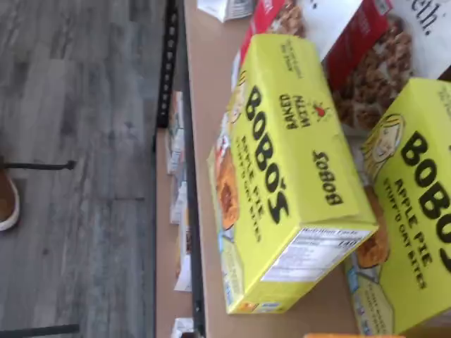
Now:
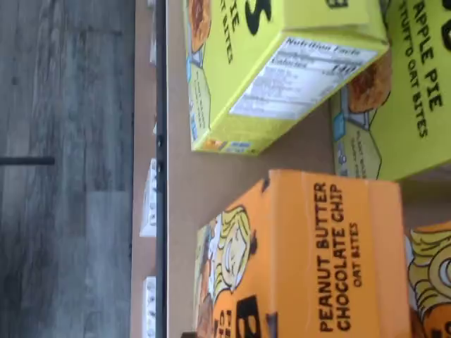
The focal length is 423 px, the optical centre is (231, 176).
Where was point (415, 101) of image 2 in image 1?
[411, 258]
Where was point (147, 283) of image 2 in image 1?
out of view
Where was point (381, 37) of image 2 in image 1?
[371, 221]
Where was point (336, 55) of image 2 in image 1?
[340, 235]
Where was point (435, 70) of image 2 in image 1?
[420, 232]
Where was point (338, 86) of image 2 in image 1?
[346, 254]
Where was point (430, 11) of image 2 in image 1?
[408, 187]
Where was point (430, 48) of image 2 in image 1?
[414, 215]
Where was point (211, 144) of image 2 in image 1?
[244, 307]
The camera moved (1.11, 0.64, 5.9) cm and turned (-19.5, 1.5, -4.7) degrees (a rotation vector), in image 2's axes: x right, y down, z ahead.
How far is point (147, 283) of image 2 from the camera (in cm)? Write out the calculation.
Match in image 1: out of view, so can't triangulate
Estimated depth ≈ 71.1 cm
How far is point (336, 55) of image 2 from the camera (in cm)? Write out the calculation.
Match in image 1: (340, 235)
Lens distortion: small
With the camera's turn undone = (340, 235) rotated by (19.5, -1.5, 4.7) degrees = (330, 98)
Disparity in y = 98 − 55 = 43 px
Pixels from centre = 98 − 176 = -78 px
Depth = (focal length × move down − pixels from centre × move ahead) / disparity = (423 × 0.64 − (-78) × 5.9) / 43 = (270.72 − (-460.2)) / 43 = 730.92 / 43 = 17.0 cm
